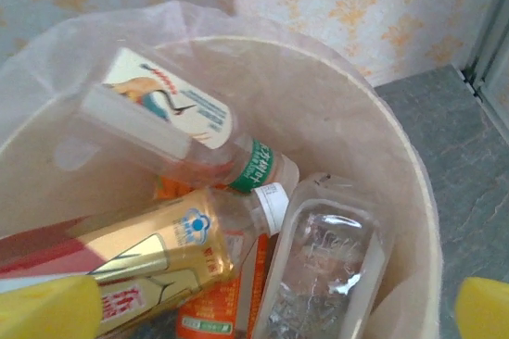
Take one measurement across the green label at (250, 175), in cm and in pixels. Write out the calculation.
Physical size ≈ 3.4 cm
Opposite edges: (242, 192), (267, 146)
Apparent size = √((267 − 242)² + (192 − 146)²) = 52 px
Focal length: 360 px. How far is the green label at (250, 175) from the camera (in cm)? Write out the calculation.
Depth = focal length × physical size ÷ apparent size = 360 × 3.4 ÷ 52 = 23.5 cm
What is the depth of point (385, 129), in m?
0.194
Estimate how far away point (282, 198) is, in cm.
21.6
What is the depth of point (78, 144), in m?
0.246
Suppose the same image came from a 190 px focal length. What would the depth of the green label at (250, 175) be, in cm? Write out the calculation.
Depth = focal length × physical size ÷ apparent size = 190 × 3.4 ÷ 52 = 12.4 cm
